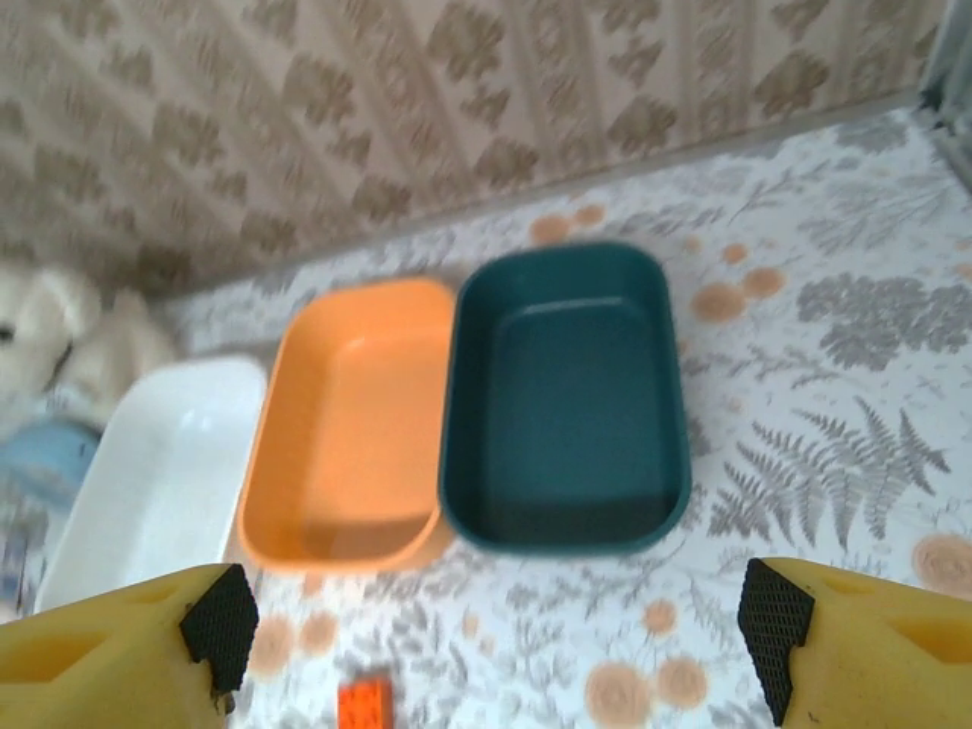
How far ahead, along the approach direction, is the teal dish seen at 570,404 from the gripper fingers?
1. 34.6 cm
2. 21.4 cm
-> 1
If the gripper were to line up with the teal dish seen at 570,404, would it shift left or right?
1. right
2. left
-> 1
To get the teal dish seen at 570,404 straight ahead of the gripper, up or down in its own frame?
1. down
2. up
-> 1
